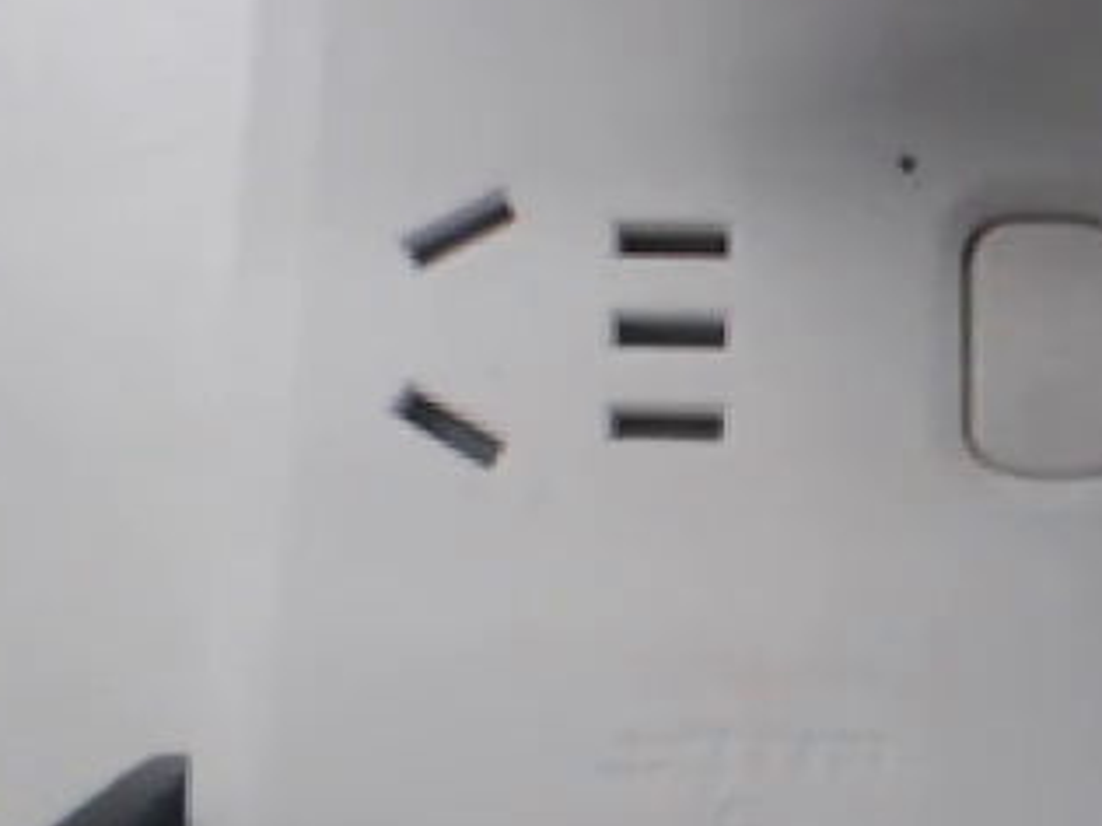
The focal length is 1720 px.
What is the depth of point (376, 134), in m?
0.114
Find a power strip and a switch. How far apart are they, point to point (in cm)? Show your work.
Power strip: pixel (753, 726), depth ≈ 10.4 cm
Switch: pixel (1058, 365), depth ≈ 11.0 cm
Difference in the image plane ≈ 3.0 cm
Depth difference = 11.0 - 10.4 = 0.6 cm
Total distance = √(difference in the image plane² + depth difference²) = √(3.0² + 0.6²) = 3.1 cm
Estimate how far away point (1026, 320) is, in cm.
11.1
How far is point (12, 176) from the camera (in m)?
0.147
